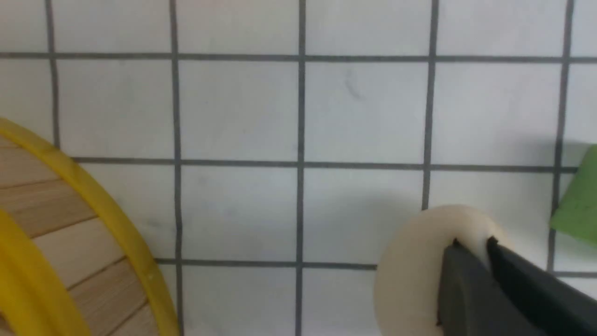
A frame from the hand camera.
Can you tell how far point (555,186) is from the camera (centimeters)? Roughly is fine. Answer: 16 cm.
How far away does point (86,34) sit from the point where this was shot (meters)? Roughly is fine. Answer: It's roughly 0.16 m from the lens.
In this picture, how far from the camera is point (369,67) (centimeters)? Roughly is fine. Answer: That's 16 cm.
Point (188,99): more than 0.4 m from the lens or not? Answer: No.
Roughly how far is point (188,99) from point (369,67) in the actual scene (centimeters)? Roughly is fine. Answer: Best guess: 7 cm.
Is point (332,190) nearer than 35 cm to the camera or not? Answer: Yes.
